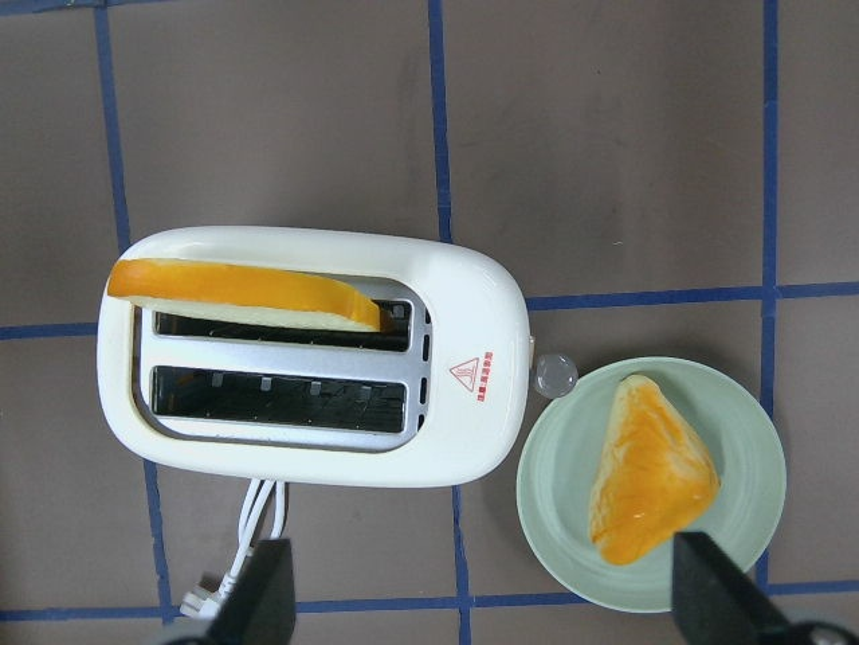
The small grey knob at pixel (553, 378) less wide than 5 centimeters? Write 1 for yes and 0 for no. 1
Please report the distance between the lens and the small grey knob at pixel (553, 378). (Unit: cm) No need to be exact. 32 centimeters.
